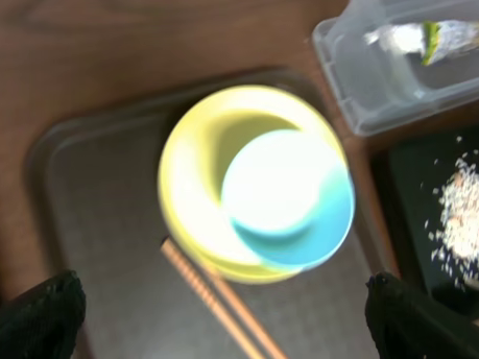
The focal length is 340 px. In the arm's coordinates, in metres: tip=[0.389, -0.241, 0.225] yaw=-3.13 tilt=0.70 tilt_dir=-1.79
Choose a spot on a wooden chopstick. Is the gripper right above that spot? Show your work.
Wooden chopstick: at (185, 269)
Spot straight below the gripper: (173, 260)
Gap right in the picture ≈ 0.011 m
Gap up in the picture ≈ -0.008 m
Picture right, in the arm's axes = (cos(yaw), sin(yaw)) = (cos(-3.13), sin(-3.13)) = (-1.000, -0.012)
Picture up, in the arm's axes = (-sin(yaw), cos(yaw)) = (0.012, -1.000)
Move = gap right · picture right + gap up · picture up = 0.011 · (-1.000, -0.012) + (-0.008) · (0.012, -1.000) = (-0.011, 0.008) m
Target = tip + move = (0.389, -0.241) + (-0.011, 0.008) = (0.378, -0.233) m
Distance to move = √((-0.011)² + 0.008²) = 0.014 m
Lined up (within 0.02 m)? 0.014 < 0.02, so yes
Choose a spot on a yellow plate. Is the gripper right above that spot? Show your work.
Yellow plate: at (247, 110)
Spot straight below the gripper: (173, 260)
Gap right in the picture ≈ 0.067 m
Gap up in the picture ≈ 0.148 m
Picture right, in the arm's axes = (cos(yaw), sin(yaw)) = (cos(-3.13), sin(-3.13)) = (-1.000, -0.012)
Picture up, in the arm's axes = (-sin(yaw), cos(yaw)) = (0.012, -1.000)
Move = gap right · picture right + gap up · picture up = 0.067 · (-1.000, -0.012) + 0.148 · (0.012, -1.000) = (-0.065, -0.149) m
Target = tip + move = (0.389, -0.241) + (-0.065, -0.149) = (0.324, -0.390) m
Distance to move = √((-0.065)² + (-0.149)²) = 0.163 m
Lined up (within 0.02 m)? 0.163 ≥ 0.02, so no
